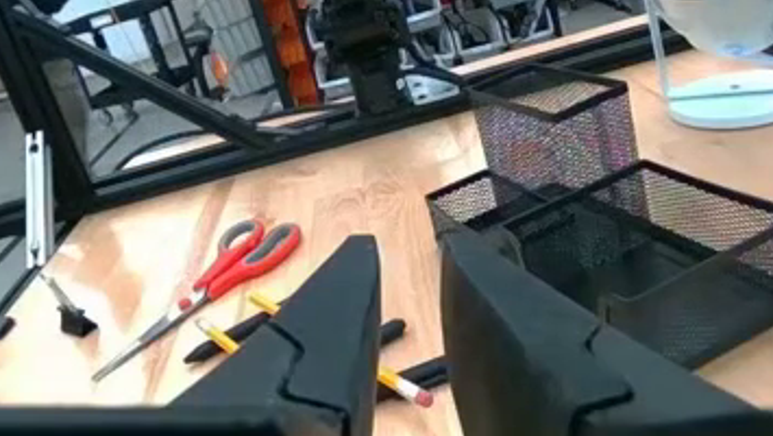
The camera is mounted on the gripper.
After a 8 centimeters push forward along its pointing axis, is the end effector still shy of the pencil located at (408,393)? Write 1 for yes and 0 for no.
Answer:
1
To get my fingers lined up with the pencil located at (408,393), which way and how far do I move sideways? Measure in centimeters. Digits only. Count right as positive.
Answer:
+2.4
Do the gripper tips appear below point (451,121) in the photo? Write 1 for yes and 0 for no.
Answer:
1
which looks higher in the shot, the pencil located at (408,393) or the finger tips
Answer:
the finger tips
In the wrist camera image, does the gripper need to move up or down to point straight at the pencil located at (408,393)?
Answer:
down
